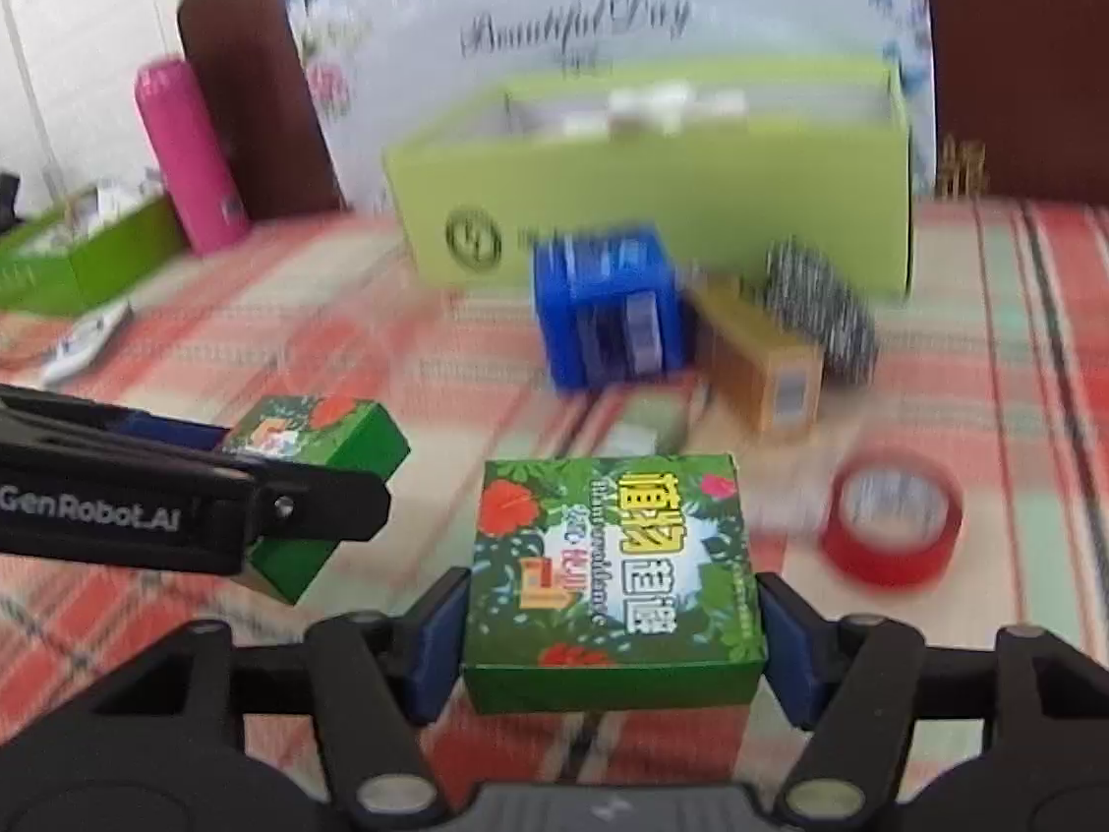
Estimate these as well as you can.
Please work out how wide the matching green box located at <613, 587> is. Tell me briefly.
About 5.1 centimetres.

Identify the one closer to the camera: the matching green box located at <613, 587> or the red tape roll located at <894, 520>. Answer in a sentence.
The matching green box is closer.

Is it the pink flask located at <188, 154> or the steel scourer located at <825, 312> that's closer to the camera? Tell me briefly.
The steel scourer, it seems.

